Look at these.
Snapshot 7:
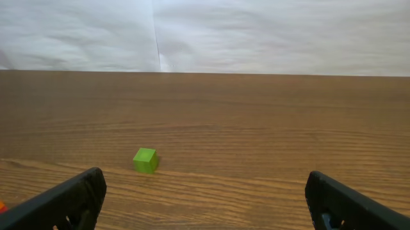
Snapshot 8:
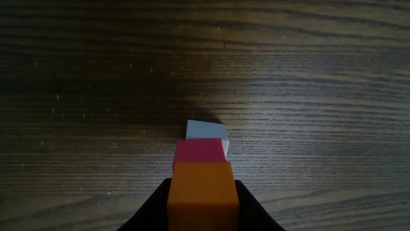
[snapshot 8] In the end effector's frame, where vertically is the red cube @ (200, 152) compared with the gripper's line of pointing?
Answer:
That's 0.009 metres up, gripper frame.
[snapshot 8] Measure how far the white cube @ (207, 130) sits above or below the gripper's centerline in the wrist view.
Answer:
Moving 0.006 metres up aligns it.
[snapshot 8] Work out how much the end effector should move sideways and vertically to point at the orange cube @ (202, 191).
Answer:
Move 0.001 metres to the right and 0.014 metres up to align with the orange cube @ (202, 191).
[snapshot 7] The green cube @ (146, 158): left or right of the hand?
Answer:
Looks like left.
